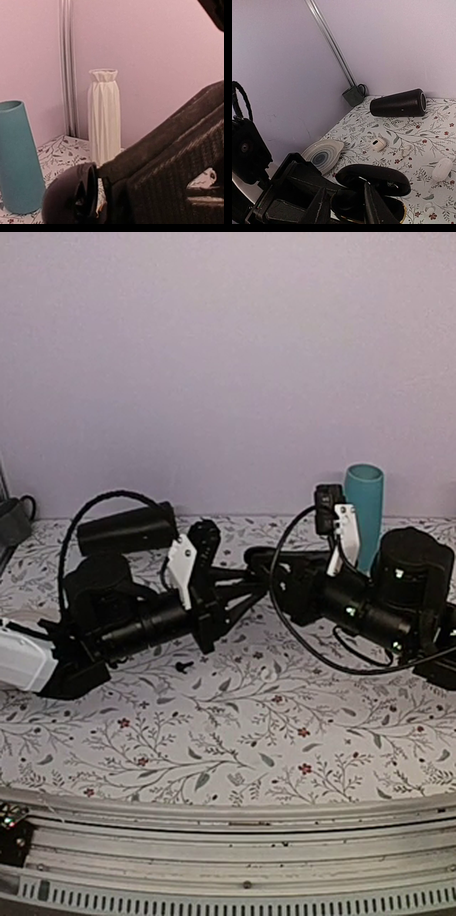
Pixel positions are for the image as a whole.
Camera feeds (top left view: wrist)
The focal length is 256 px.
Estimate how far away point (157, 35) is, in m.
0.640
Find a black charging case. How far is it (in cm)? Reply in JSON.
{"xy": [70, 207], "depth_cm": 6.9}
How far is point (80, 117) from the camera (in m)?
0.853
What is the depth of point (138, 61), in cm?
69.2
